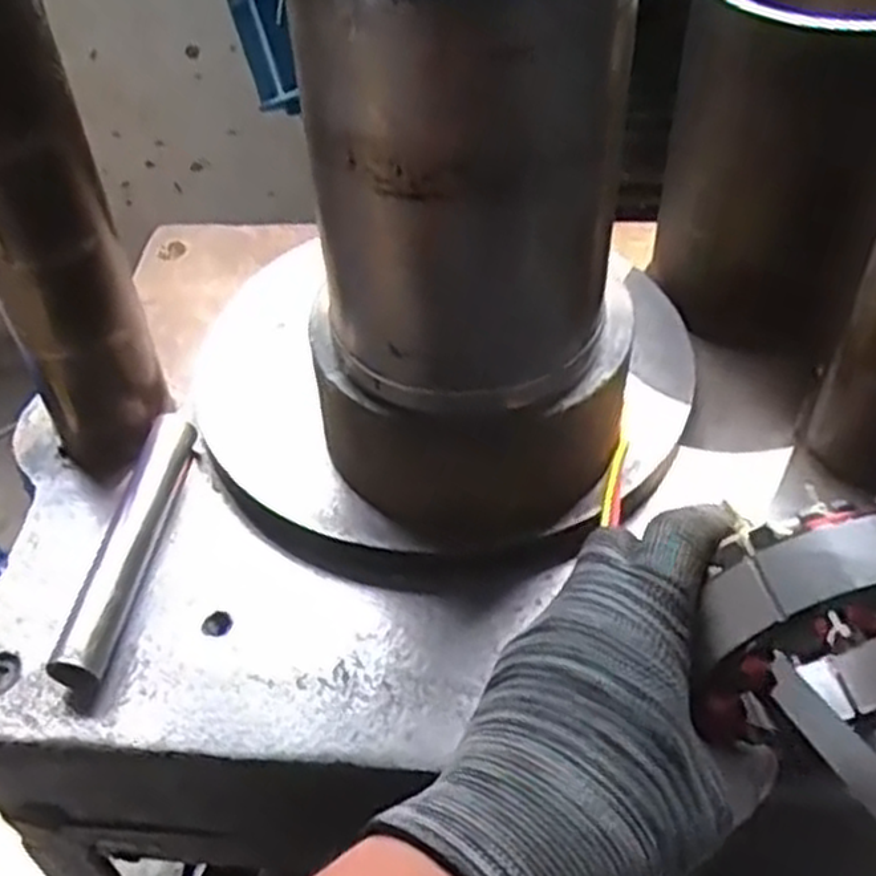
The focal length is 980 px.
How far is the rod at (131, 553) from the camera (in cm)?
47.6
